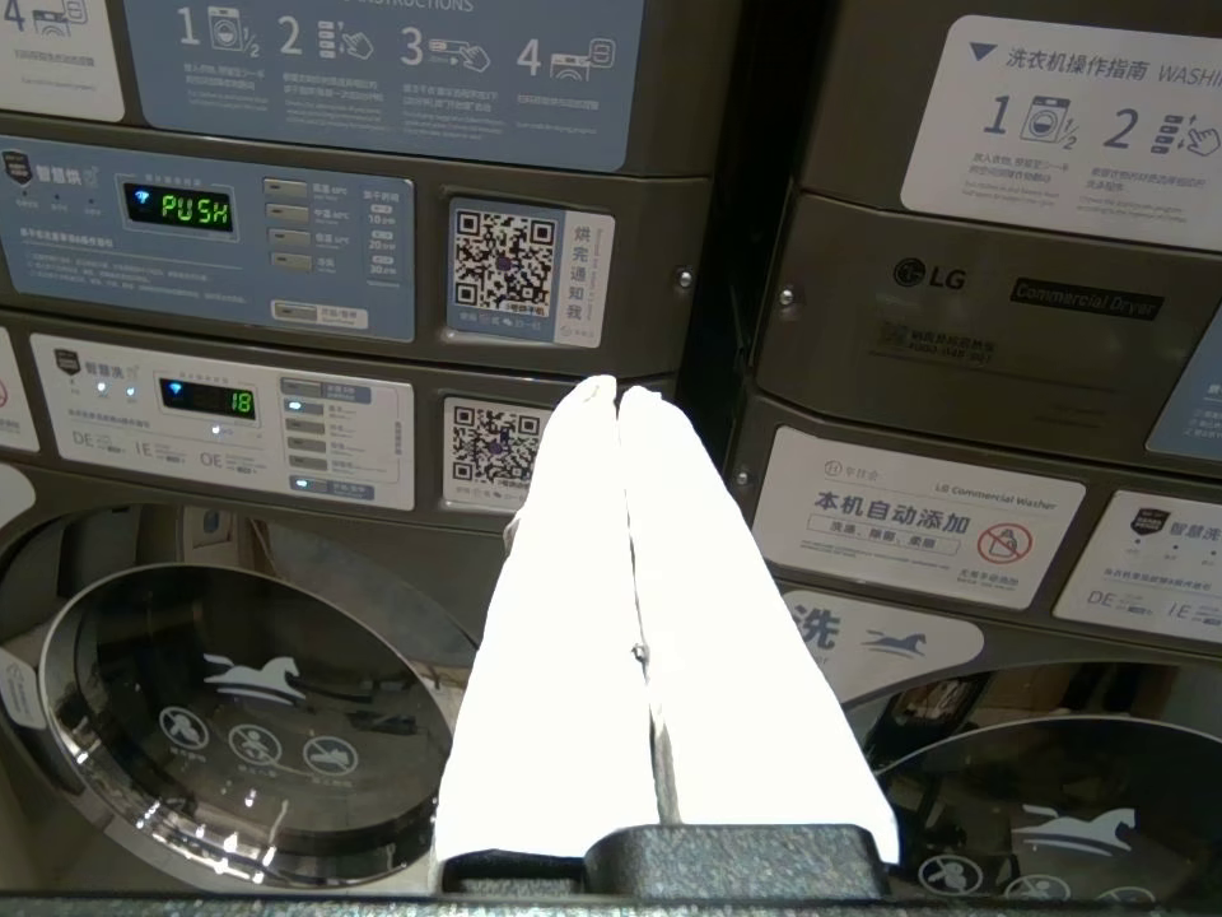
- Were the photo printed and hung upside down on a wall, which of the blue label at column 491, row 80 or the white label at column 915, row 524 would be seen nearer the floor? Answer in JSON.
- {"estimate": "the blue label"}
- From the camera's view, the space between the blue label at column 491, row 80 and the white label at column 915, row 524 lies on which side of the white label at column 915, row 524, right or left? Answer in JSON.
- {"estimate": "left"}
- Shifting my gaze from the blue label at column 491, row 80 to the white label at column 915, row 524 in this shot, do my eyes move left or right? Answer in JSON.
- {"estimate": "right"}
